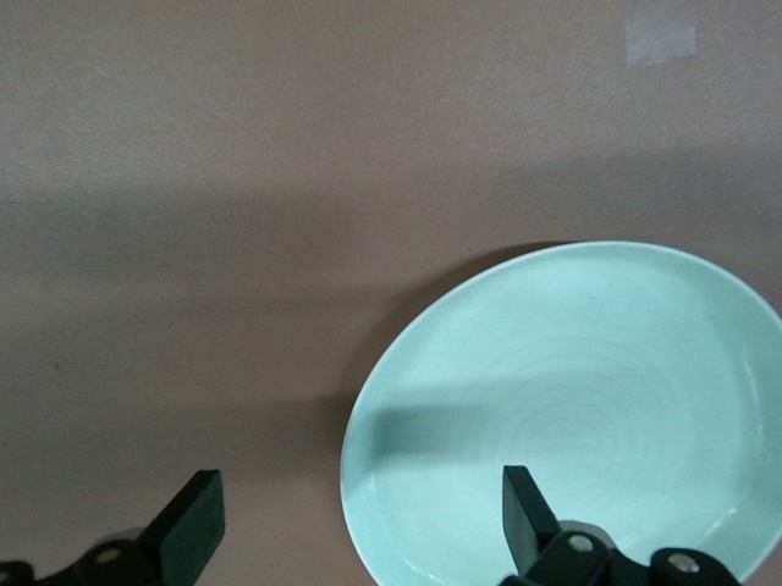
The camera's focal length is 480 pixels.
The planar move that aligns the end effector with the mint-green plate seen at x=612, y=366 is 4 inches right and 1 inch up.
In the pointing direction, the distance still to close between the jaws and the mint-green plate seen at x=612, y=366 is 1 inch.
